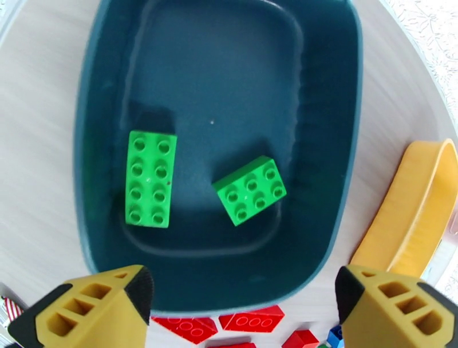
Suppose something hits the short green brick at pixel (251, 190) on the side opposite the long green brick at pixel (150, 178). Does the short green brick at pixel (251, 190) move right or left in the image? Left
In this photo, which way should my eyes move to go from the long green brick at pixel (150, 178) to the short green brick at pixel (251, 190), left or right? Right
